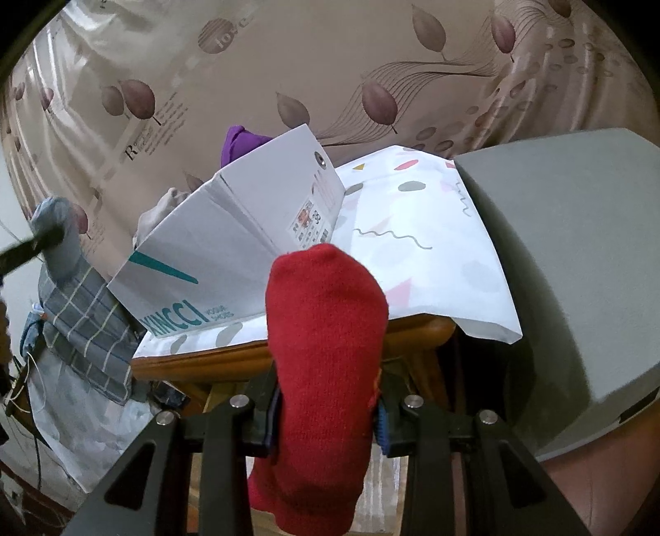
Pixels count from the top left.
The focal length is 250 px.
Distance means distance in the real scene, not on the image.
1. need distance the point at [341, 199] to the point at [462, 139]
roughly 28.8 cm
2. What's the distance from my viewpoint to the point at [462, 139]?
Roughly 36.6 cm from the viewpoint.
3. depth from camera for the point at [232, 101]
About 36.4 cm from the camera.
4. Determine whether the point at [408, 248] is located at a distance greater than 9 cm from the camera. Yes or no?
Yes.
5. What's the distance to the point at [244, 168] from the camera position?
About 15.8 cm.
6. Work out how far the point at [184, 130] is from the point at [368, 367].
About 57.6 cm.
